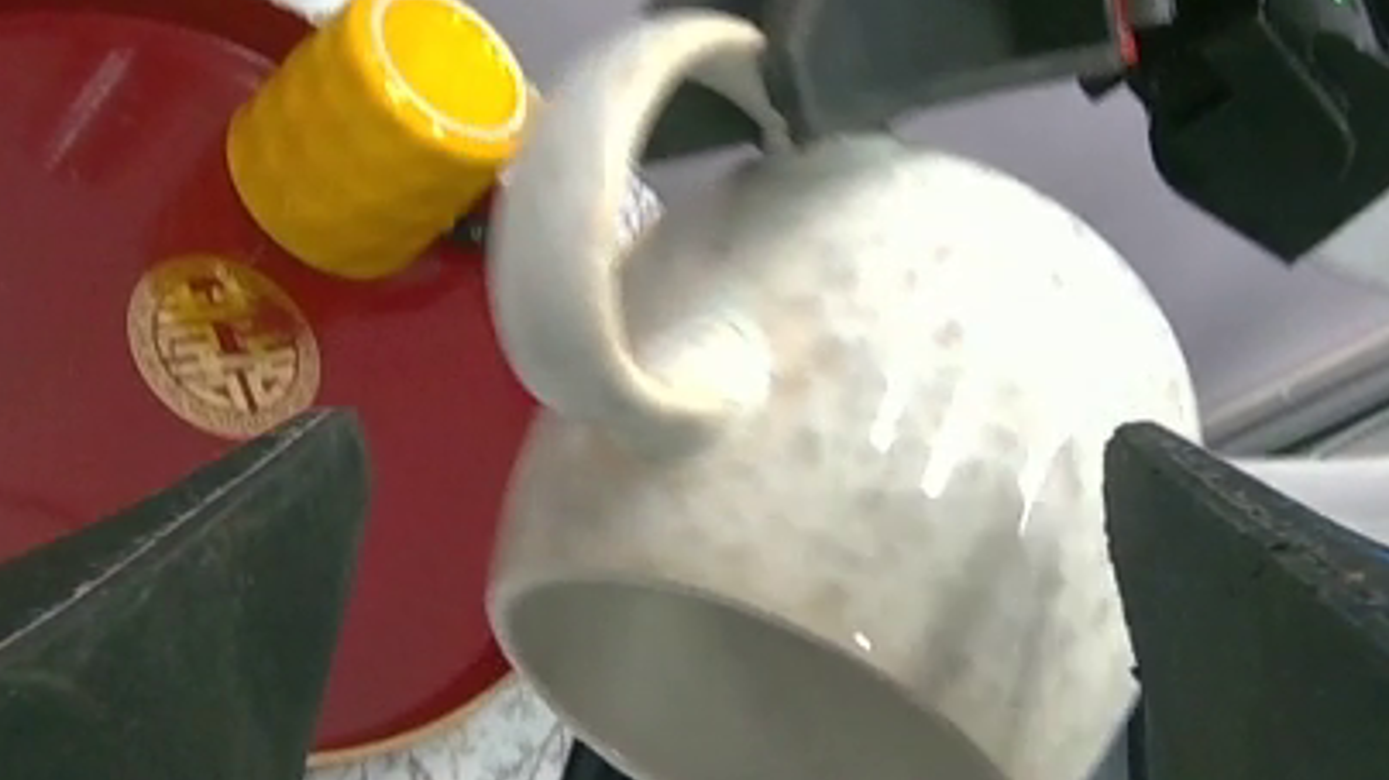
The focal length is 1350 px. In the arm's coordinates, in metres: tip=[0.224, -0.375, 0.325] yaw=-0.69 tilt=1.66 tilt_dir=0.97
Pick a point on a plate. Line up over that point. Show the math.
Plate: pixel (18, 310)
Where the gripper would land: (629, 511)
Offset right in the picture: about -0.040 m
Offset up in the picture: about 0.203 m
Picture right, in the arm's axes = (cos(yaw), sin(yaw)) = (cos(-0.69), sin(-0.69)) = (0.771, -0.637)
Picture up, in the arm's axes = (-sin(yaw), cos(yaw)) = (0.637, 0.771)
Move = offset right * picture right + offset up * picture up = -0.040 * (0.771, -0.637) + 0.203 * (0.637, 0.771) = (0.098, 0.182) m
New position = tip + move = (0.224, -0.375) + (0.098, 0.182) = (0.322, -0.193) m
Distance to move = sqrt(0.098^2 + 0.182^2) = 0.207 m
Lined up to begin with (within 0.02 m)? 0.207 >= 0.02, so no
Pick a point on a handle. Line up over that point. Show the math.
Handle: pixel (558, 242)
Where the gripper would land: (629, 511)
Offset right in the picture: about -0.027 m
Offset up in the picture: about 0.010 m
Picture right, in the arm's axes = (cos(yaw), sin(yaw)) = (cos(-0.69), sin(-0.69)) = (0.771, -0.637)
Picture up, in the arm's axes = (-sin(yaw), cos(yaw)) = (0.637, 0.771)
Move = offset right * picture right + offset up * picture up = -0.027 * (0.771, -0.637) + 0.010 * (0.637, 0.771) = (-0.014, 0.025) m
New position = tip + move = (0.224, -0.375) + (-0.014, 0.025) = (0.210, -0.350) m
Distance to move = sqrt((-0.014)^2 + 0.025^2) = 0.029 m
Lined up to begin with (within 0.02 m)? 0.029 >= 0.02, so no
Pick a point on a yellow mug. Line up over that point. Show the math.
Yellow mug: pixel (383, 121)
Where the gripper would land: (629, 511)
Offset right in the picture: about 0.023 m, after correcting for the viewing angle (in raw pixels, the point is left of the landing spot)
Offset up in the picture: about 0.283 m
Picture right, in the arm's axes = (cos(yaw), sin(yaw)) = (cos(-0.69), sin(-0.69)) = (0.771, -0.637)
Picture up, in the arm's axes = (-sin(yaw), cos(yaw)) = (0.637, 0.771)
Move = offset right * picture right + offset up * picture up = 0.023 * (0.771, -0.637) + 0.283 * (0.637, 0.771) = (0.198, 0.204) m
New position = tip + move = (0.224, -0.375) + (0.198, 0.204) = (0.422, -0.171) m
Distance to move = sqrt(0.198^2 + 0.204^2) = 0.284 m
Lined up to begin with (within 0.02 m)? 0.284 >= 0.02, so no
